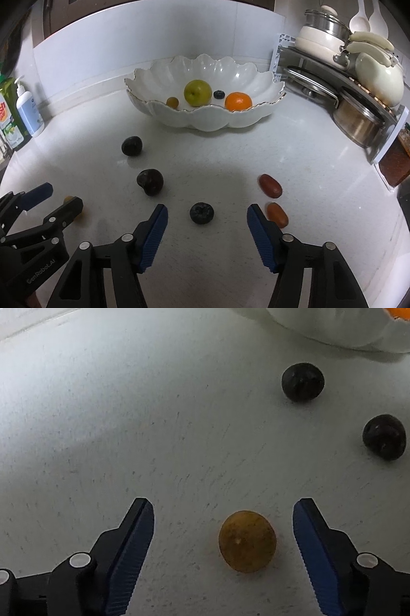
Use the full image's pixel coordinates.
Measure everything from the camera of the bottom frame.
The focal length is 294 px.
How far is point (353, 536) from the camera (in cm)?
13.5
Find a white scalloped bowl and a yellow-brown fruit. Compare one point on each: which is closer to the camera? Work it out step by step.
White scalloped bowl: at (341, 324), depth ≈ 18.7 cm
Yellow-brown fruit: at (248, 541), depth ≈ 11.4 cm
Depths: 11.4 < 18.7
Closer: yellow-brown fruit
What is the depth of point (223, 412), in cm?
19.5
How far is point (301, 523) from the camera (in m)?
0.102
